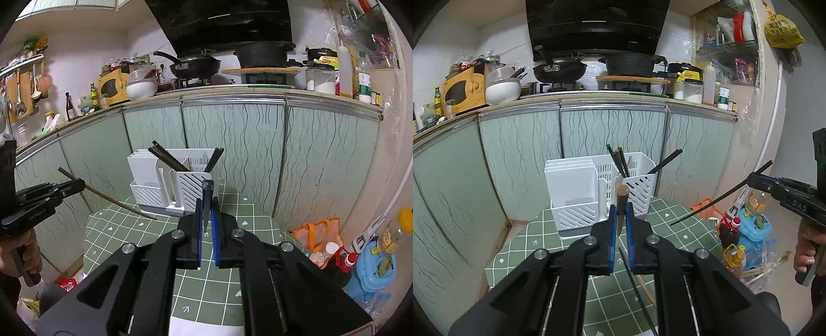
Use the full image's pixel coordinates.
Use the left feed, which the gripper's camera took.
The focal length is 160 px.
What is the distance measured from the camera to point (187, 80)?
0.86 meters

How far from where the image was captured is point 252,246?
69 millimetres

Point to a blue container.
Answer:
(374,266)

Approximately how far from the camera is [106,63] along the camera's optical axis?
108.1cm

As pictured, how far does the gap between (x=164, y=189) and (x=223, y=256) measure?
0.36 metres

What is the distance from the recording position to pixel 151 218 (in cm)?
44.0

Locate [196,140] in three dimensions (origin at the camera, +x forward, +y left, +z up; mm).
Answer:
(742, 40, 116)

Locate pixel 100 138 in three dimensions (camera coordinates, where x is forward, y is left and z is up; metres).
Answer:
(0.765, 0.604, 0.158)

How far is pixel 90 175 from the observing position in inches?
28.84

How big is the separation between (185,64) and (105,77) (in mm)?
840

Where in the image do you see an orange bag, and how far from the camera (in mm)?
[318, 232], 506 mm

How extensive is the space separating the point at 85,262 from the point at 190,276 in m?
0.30

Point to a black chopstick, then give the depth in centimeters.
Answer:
(207, 199), 11.5 centimeters

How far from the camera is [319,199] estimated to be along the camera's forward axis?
0.57 m

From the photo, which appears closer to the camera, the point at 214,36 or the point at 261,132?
the point at 261,132

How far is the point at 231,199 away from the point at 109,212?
0.42 meters

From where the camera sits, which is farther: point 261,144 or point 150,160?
point 261,144

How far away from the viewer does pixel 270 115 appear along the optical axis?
541 millimetres

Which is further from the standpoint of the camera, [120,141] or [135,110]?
[120,141]

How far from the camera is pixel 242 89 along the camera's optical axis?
0.55 m
